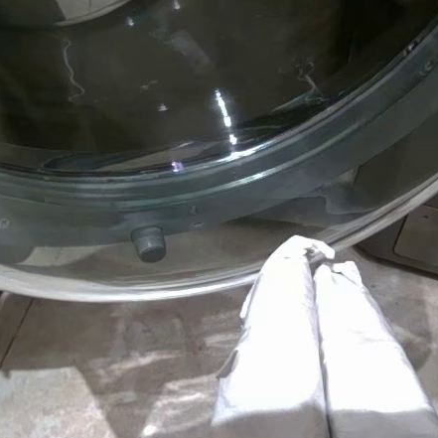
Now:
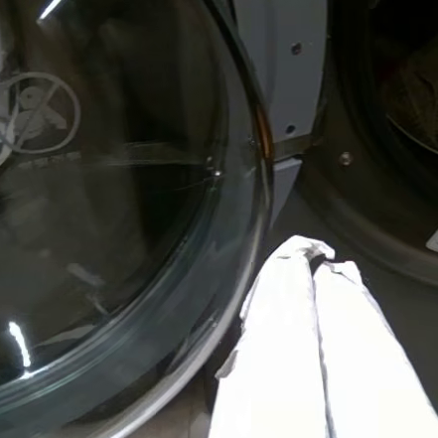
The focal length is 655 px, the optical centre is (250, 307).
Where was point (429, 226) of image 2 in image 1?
out of view
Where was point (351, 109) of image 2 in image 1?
out of view
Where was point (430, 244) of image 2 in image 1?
out of view
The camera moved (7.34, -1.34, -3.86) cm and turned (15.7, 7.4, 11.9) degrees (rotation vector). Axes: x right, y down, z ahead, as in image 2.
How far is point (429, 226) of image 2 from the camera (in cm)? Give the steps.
In image 1: out of view, so can't triangulate
Estimated depth ≈ 66.8 cm
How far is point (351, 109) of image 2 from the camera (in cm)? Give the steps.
In image 1: out of view, so can't triangulate
Estimated depth ≈ 57.4 cm
